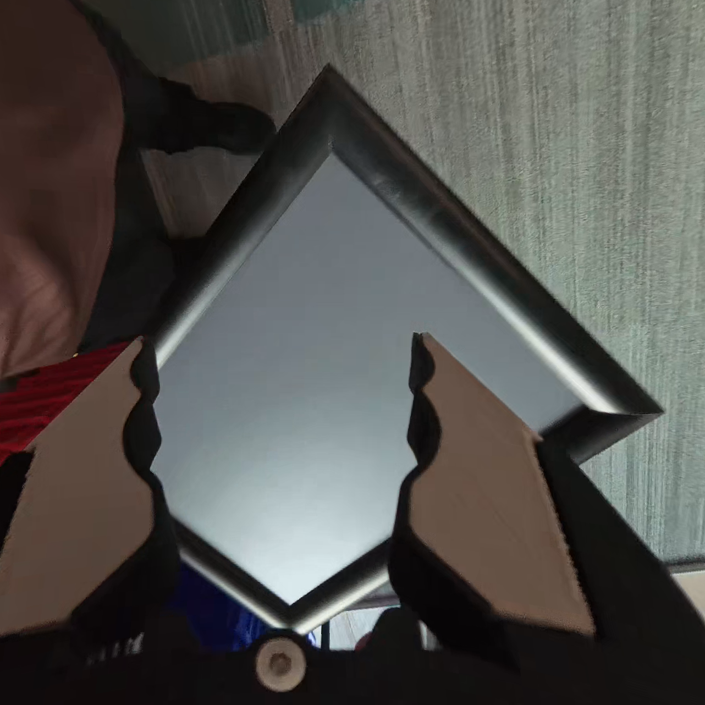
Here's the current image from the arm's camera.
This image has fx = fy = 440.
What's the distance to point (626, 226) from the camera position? 126.9 cm
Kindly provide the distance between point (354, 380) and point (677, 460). 160.7 cm
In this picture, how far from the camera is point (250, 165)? 115.1 cm
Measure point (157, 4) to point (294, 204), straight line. 116.5 cm
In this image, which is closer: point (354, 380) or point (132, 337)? point (354, 380)
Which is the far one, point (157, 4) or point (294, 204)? point (157, 4)
